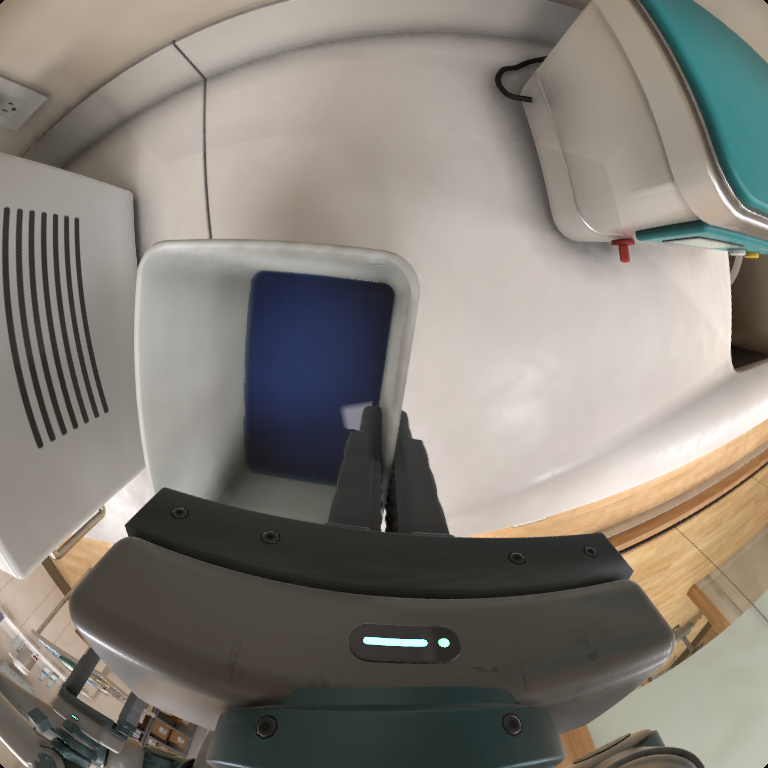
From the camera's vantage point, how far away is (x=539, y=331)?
1.050 ft

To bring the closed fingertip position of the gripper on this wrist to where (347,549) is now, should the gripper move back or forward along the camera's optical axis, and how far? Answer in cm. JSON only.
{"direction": "back", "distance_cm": 14.1}

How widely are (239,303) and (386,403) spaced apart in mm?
145

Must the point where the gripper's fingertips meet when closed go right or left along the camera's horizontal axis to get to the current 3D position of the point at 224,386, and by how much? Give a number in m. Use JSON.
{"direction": "left", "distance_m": 0.117}

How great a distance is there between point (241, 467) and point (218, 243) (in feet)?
0.718

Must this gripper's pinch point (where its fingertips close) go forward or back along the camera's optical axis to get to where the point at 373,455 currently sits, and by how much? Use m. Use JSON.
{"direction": "back", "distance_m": 0.070}

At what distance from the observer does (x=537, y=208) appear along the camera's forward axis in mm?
286

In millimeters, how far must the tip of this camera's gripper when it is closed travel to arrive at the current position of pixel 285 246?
129

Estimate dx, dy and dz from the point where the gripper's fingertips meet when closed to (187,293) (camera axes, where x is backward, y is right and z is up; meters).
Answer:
(0.054, -0.108, 0.076)

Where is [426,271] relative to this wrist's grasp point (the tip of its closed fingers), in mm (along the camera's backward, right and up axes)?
(-98, 42, 137)

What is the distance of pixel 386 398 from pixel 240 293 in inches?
5.64

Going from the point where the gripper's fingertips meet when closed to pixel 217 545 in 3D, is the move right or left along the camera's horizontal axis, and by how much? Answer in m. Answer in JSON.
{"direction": "left", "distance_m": 0.035}

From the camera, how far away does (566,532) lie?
4.923ft

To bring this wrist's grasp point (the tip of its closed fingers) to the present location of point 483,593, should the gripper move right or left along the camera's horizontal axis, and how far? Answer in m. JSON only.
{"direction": "right", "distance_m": 0.021}

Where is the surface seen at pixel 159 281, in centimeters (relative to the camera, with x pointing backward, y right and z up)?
(-12.5, -10.7, 4.9)

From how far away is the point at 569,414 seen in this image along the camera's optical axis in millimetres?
344

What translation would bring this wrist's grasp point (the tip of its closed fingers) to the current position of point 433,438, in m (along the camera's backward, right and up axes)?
(-0.142, 0.055, -0.033)

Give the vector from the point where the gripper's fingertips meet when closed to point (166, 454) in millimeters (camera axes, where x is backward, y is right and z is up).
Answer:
(57, -120, -13)

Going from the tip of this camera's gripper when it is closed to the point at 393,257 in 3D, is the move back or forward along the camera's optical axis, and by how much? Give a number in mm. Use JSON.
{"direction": "back", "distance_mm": 96}

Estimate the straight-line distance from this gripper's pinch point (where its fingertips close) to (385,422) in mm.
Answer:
55
